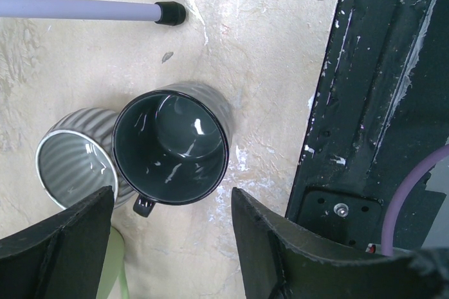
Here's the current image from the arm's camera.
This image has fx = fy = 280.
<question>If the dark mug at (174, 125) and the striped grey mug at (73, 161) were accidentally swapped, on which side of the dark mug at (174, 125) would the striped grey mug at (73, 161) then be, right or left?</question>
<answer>right</answer>
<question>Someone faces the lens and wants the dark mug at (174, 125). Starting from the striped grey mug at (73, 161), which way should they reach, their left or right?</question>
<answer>left</answer>
